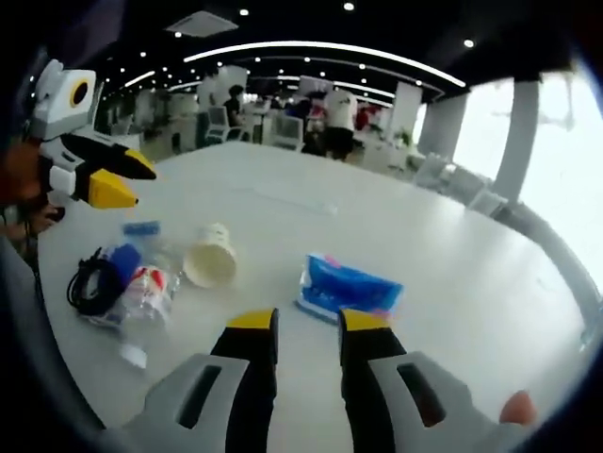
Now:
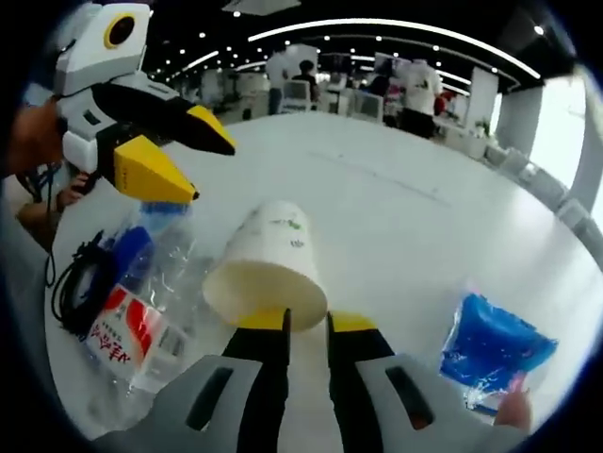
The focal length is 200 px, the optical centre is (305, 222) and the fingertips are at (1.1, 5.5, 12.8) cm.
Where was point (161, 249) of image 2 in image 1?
[146, 256]
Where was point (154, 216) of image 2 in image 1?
[134, 236]
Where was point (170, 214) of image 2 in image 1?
[145, 234]
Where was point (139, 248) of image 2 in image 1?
[132, 258]
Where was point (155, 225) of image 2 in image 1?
[137, 242]
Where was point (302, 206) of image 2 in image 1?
[225, 225]
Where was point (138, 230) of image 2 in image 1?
[127, 246]
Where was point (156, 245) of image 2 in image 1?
[142, 254]
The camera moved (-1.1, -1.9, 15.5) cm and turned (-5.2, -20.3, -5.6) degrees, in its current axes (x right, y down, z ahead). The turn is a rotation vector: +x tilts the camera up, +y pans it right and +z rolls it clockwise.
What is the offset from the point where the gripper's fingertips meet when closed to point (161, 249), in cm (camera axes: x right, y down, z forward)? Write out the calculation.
Same point in image 1: (146, 256)
Lens distortion: too large to triangulate
Depth ≈ 15.7 cm
Right of the camera ≈ -14.1 cm
Down from the camera ≈ 2.7 cm
From the fingertips = (right, down, depth) − fingertips = (-14.1, 2.7, 15.7) − (1.1, 5.5, 12.8) = (-15.2, -2.8, 2.9) cm
Would closing now pinch that exact spot? no
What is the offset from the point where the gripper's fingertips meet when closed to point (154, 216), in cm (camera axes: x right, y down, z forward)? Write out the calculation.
Same point in image 1: (134, 236)
Lens distortion: too large to triangulate
Depth ≈ 19.6 cm
Right of the camera ≈ -18.8 cm
Down from the camera ≈ -0.7 cm
From the fingertips = (right, down, depth) − fingertips = (-18.8, -0.7, 19.6) − (1.1, 5.5, 12.8) = (-19.9, -6.2, 6.8) cm
Would closing now pinch that exact spot? no
